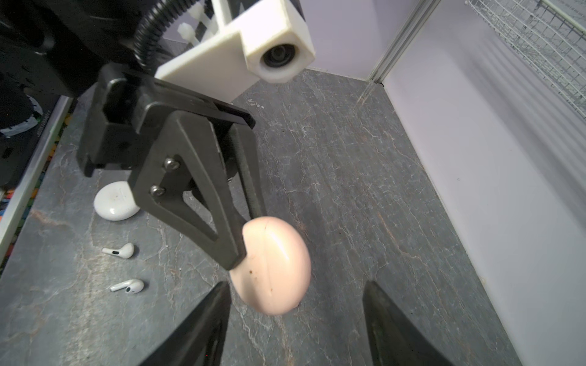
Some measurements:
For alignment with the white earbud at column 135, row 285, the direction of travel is left.
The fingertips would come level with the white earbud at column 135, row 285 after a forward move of 0.092 metres.
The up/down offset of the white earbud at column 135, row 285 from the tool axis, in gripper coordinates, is 0.117 metres down.
